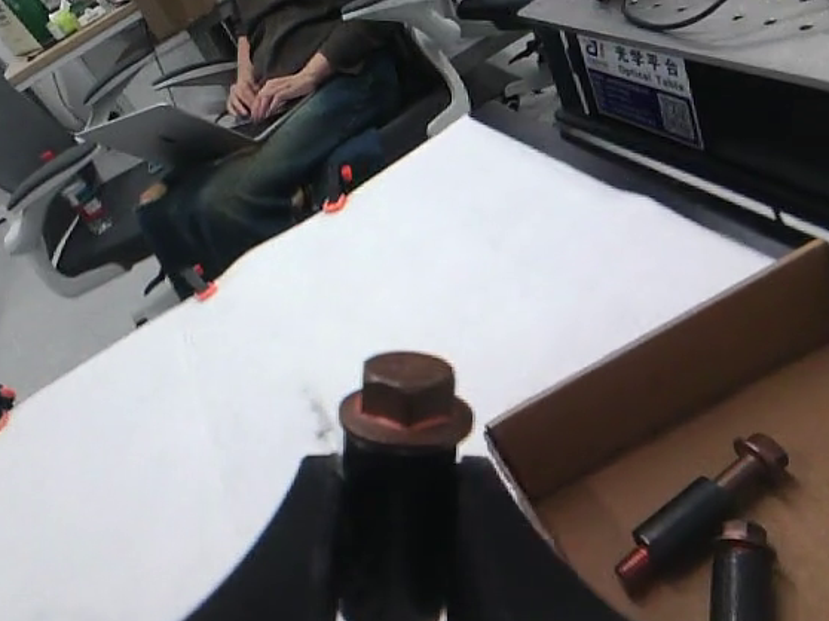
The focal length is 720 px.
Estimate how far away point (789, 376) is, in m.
0.30
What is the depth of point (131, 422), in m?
0.51
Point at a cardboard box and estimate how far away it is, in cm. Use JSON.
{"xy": [765, 357], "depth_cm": 30.2}
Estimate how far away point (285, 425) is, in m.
0.43
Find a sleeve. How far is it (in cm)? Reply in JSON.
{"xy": [352, 40], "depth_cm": 151.2}
